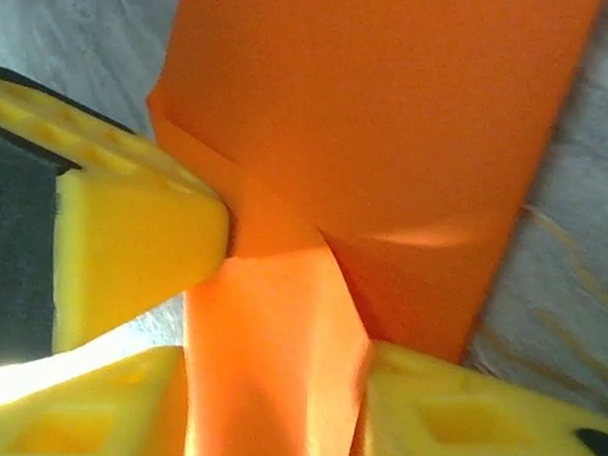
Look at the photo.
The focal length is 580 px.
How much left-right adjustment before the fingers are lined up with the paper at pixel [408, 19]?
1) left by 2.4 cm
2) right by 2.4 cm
2)
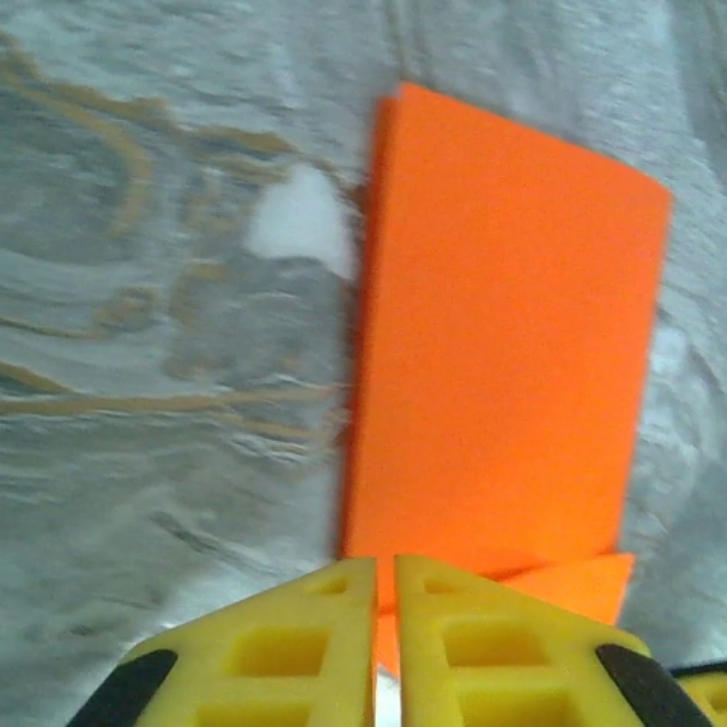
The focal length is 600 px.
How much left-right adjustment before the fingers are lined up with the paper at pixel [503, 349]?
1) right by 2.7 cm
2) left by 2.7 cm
1)
